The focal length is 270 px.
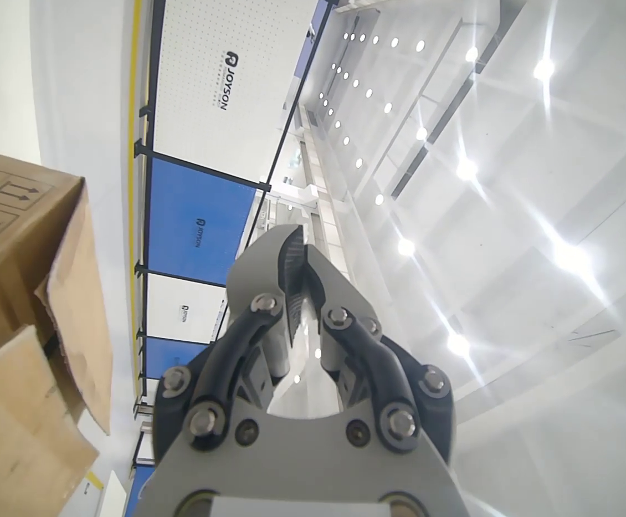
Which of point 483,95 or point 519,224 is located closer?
point 519,224

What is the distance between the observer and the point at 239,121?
204.0cm

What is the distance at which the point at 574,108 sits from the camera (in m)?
4.367

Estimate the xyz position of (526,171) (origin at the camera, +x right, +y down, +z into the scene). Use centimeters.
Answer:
(417.6, -169.3, 504.0)

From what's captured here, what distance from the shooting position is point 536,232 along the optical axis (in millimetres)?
4797

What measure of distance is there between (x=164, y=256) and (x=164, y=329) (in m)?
1.445

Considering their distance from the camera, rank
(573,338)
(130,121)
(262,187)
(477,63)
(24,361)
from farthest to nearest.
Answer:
1. (477,63)
2. (573,338)
3. (262,187)
4. (130,121)
5. (24,361)

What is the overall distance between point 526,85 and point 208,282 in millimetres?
7131

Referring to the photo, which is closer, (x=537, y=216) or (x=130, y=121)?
(x=130, y=121)

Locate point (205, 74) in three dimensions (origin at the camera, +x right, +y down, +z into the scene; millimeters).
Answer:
(-782, -1333, 1792)

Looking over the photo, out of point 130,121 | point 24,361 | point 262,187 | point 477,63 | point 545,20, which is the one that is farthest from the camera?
point 477,63

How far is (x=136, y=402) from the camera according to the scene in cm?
479.4

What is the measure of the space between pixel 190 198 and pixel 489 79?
23.562 ft

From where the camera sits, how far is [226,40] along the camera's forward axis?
65.80 inches

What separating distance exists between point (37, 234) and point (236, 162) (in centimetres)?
231.9

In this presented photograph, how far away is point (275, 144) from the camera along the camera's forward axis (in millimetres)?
2207

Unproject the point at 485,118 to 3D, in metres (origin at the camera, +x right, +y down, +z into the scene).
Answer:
(3.934, -3.192, 5.835)

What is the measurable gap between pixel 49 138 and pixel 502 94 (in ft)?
24.973

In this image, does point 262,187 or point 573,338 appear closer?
point 262,187

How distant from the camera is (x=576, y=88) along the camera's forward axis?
431.8cm

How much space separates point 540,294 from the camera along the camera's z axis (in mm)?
4615

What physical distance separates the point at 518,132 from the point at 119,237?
277.75 inches

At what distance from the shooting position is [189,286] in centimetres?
324.2
